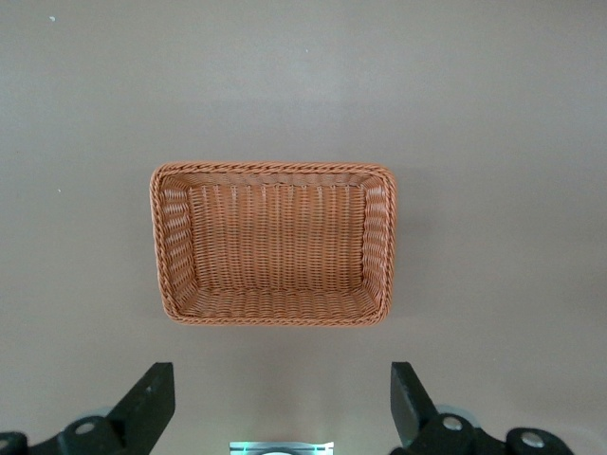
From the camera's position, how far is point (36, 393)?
2.138ft

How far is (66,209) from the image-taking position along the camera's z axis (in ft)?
1.887

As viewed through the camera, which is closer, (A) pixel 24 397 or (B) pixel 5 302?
(B) pixel 5 302

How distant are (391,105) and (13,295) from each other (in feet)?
2.237

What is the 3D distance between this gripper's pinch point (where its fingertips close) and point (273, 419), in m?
0.573

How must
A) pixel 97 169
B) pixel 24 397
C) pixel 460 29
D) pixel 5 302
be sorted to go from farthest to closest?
pixel 24 397, pixel 5 302, pixel 97 169, pixel 460 29

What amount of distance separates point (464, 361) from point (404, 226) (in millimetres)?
268

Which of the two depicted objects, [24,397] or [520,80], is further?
[24,397]

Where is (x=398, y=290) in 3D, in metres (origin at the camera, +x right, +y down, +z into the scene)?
(0.152, 0.097, 0.603)

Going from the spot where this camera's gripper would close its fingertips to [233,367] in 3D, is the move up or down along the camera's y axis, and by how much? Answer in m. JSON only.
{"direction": "down", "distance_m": 0.174}

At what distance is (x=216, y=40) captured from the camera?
1.699 feet

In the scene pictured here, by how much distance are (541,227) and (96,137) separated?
0.702 meters

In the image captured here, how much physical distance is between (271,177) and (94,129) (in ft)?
0.913

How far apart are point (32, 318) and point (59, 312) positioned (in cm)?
4.9

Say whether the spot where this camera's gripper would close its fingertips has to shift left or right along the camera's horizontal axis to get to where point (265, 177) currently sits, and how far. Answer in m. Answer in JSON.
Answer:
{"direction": "left", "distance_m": 0.050}

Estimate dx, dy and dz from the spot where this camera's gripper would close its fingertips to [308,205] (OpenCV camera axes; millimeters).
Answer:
(14, -103, 407)

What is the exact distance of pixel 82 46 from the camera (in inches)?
20.50

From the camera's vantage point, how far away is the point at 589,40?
20.23 inches

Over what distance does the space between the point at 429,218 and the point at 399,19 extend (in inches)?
11.44

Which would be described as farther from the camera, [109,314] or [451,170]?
[109,314]

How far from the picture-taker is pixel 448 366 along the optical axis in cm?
63.5

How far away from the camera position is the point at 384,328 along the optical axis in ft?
2.030

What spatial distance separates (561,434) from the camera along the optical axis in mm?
665

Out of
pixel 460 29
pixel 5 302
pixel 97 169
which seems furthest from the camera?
pixel 5 302

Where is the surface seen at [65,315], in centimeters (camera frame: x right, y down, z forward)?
(-40.7, 14.1, 61.6)

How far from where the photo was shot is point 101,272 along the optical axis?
0.599 m

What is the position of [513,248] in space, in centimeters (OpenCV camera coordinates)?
(33.2, 2.8, 58.5)
